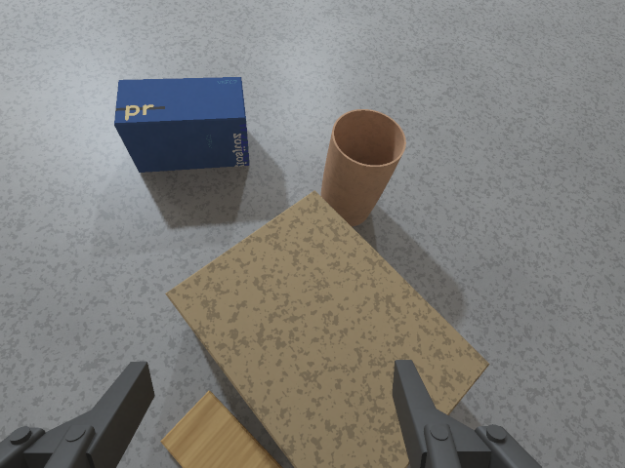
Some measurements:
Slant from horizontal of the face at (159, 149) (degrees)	90
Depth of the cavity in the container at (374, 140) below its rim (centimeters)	6.8
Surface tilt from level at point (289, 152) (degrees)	0
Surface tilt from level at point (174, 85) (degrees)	0
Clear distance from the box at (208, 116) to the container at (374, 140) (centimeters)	5.5
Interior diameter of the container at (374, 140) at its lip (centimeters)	3.9
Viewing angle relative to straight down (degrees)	28
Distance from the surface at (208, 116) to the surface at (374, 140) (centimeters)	10.3
